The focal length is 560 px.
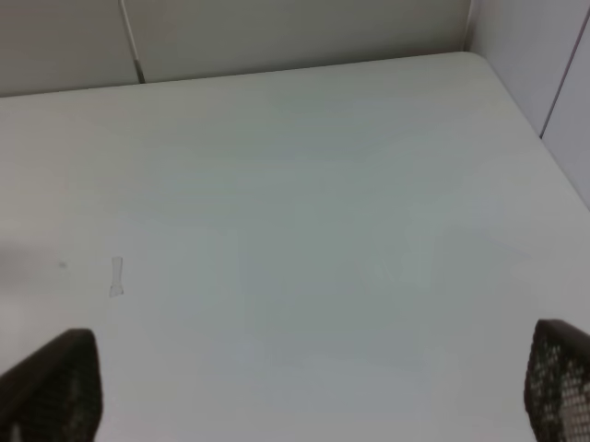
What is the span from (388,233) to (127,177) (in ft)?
0.831

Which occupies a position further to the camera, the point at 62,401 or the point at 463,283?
the point at 463,283

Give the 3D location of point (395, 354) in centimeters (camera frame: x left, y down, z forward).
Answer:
(-7.2, 9.7, 41.5)

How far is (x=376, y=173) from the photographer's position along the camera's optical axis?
552 millimetres

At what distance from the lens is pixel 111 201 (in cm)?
52.4

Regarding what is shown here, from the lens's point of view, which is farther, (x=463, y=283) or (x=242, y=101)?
(x=242, y=101)

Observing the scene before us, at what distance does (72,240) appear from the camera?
0.492 meters

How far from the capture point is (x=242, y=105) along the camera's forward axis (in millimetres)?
638

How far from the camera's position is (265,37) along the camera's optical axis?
68.6 cm

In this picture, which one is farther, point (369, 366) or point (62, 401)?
point (369, 366)

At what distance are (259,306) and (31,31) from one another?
431 millimetres

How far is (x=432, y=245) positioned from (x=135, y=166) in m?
0.294

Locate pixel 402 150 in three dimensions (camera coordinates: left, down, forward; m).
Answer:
(-0.107, -0.075, 0.577)

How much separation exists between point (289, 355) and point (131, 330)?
12.2cm

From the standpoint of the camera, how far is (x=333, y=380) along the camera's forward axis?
0.401 m

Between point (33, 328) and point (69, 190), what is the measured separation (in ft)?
0.492

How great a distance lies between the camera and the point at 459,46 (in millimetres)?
748

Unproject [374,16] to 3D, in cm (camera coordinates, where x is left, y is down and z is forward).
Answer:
(-9.4, -25.4, 69.2)

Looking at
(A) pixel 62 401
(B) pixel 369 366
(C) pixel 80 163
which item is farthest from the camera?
(C) pixel 80 163

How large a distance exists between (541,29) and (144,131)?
423mm

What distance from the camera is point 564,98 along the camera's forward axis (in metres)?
0.546

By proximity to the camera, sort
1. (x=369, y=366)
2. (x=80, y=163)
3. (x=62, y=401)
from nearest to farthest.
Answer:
(x=62, y=401), (x=369, y=366), (x=80, y=163)

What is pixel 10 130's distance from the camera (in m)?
0.608
